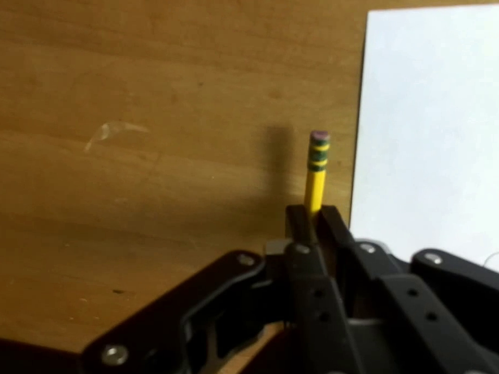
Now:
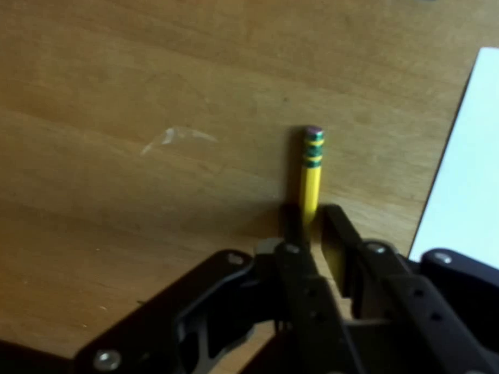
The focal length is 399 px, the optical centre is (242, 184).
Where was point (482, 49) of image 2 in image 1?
[369, 13]
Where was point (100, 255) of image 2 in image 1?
[70, 250]
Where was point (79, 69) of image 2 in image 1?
[13, 79]
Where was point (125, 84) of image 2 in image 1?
[55, 88]
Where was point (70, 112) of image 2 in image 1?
[14, 120]
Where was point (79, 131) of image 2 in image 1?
[26, 136]
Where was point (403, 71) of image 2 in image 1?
[301, 43]
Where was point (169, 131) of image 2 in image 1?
[104, 126]
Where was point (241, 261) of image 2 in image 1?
on the gripper
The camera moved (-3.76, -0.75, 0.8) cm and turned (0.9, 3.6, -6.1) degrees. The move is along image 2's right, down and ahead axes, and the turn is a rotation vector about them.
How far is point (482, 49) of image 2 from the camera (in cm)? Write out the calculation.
In image 1: (369, 13)
Lens distortion: small
With the camera's turn undone = (369, 13) rotated by (-0.9, -3.6, 6.1) degrees = (358, 36)
Disparity in x = 358 - 482 = -124 px
Pixels from centre = 358 - 242 = 116 px
Depth = (focal length * move right - pixels from centre * move ahead) / disparity = (399 * (-3.76) - 116 * 0.8) / (-124) = (-1500.24 - 92.8) / (-124) = -1593.04 / (-124) = 12.8 cm
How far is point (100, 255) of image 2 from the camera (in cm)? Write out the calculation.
In image 1: (70, 250)
Lens distortion: small
With the camera's turn undone = (70, 250) rotated by (-0.9, -3.6, 6.1) degrees = (32, 238)
Disparity in x = 32 - 100 = -68 px
Pixels from centre = 32 - 242 = -210 px
Depth = (focal length * move right - pixels from centre * move ahead) / disparity = (399 * (-3.76) - (-210) * 0.8) / (-68) = (-1500.24 - (-168)) / (-68) = -1332.24 / (-68) = 19.6 cm
